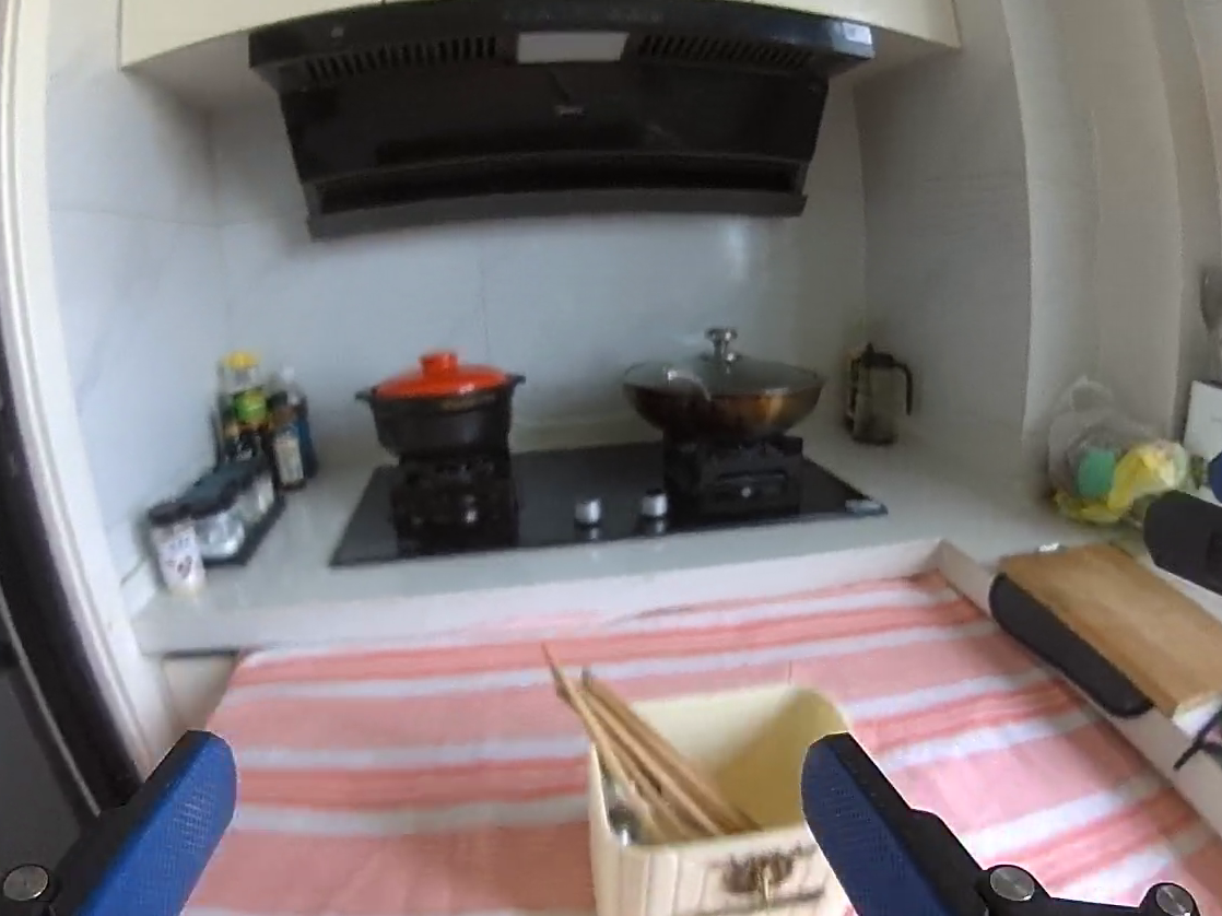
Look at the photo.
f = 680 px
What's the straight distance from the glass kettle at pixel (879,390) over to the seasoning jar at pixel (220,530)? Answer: 1.162 m.
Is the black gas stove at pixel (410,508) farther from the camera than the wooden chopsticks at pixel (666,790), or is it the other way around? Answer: The black gas stove.
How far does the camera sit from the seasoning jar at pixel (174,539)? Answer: 0.759 m.
